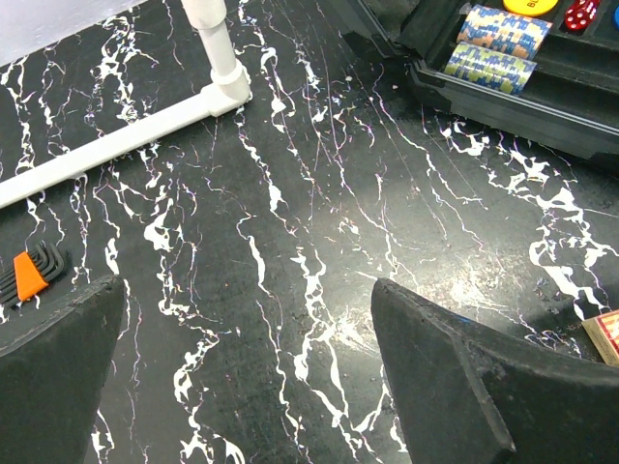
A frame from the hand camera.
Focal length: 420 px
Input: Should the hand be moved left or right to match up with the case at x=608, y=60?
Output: right
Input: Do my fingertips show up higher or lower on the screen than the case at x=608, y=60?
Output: lower
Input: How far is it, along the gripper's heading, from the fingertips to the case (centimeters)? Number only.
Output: 27.2
